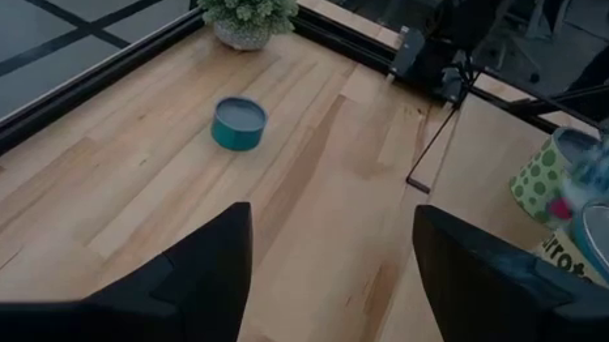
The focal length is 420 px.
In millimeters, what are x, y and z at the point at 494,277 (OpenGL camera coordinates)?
(32, -18, -72)

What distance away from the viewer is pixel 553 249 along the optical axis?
20.7cm

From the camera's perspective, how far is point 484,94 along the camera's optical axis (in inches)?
29.94

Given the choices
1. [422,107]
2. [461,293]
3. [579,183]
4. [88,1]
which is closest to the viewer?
[461,293]

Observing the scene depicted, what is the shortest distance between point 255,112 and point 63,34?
77.54 inches

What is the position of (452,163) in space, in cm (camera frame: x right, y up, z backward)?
(12.8, 0.6, -36.5)

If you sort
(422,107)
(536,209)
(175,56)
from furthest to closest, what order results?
(422,107)
(175,56)
(536,209)

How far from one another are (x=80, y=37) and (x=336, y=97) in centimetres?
188.9

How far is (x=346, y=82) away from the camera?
69.4 cm

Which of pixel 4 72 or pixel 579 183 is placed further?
pixel 4 72

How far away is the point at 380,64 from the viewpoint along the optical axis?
2.448ft

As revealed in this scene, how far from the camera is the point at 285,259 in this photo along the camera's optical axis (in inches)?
16.78

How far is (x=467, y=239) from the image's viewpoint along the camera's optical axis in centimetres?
8.5

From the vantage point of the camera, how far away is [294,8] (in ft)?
2.07

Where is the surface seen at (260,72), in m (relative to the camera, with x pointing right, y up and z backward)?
(-0.067, 0.151, -0.644)

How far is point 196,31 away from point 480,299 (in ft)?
2.21

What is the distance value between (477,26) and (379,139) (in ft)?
0.76

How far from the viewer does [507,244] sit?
83 millimetres

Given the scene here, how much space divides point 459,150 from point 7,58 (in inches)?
81.90

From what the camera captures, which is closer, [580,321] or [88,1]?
[580,321]

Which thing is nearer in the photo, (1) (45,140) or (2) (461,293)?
(2) (461,293)

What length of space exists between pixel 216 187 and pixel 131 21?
214.4 cm

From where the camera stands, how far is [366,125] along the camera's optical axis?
627 mm
